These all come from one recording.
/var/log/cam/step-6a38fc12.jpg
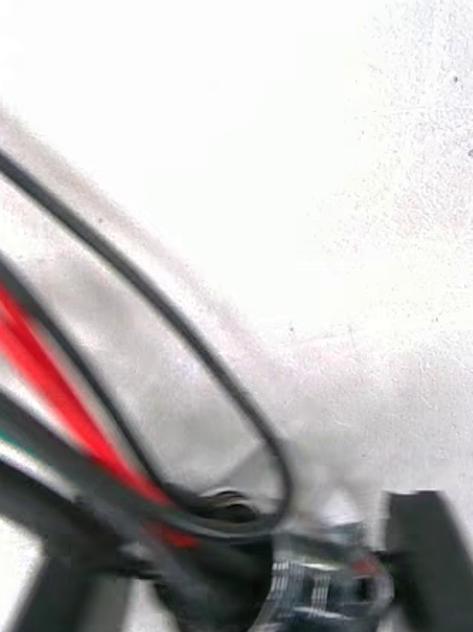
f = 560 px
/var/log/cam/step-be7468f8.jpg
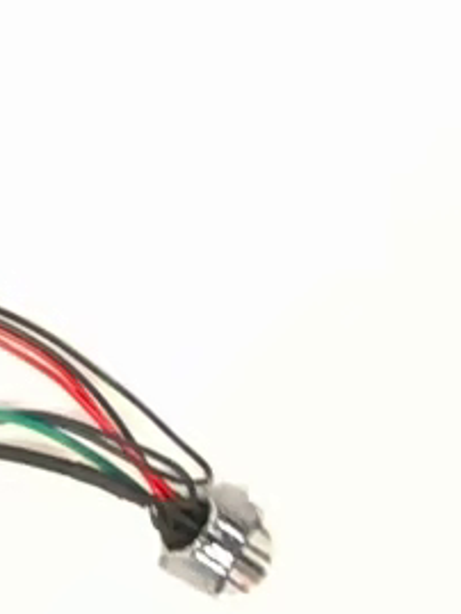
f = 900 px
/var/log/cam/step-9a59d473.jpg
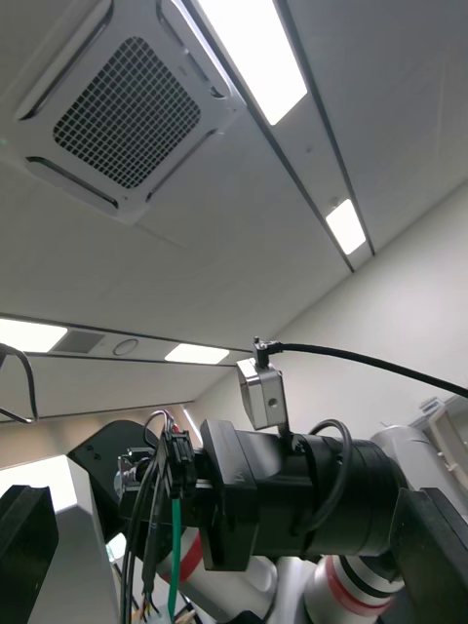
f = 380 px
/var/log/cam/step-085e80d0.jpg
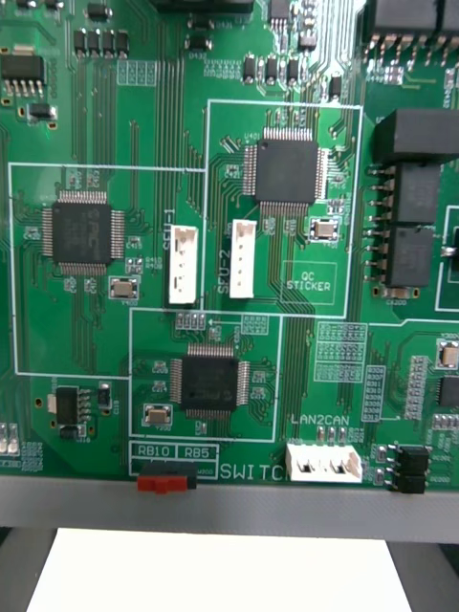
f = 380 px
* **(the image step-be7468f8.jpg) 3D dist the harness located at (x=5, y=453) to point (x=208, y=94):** 13.5 cm
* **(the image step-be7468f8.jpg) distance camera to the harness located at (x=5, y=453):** 27.1 cm
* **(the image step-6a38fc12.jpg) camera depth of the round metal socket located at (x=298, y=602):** 8.9 cm
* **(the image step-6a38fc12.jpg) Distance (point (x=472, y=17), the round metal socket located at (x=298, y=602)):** 9.1 cm
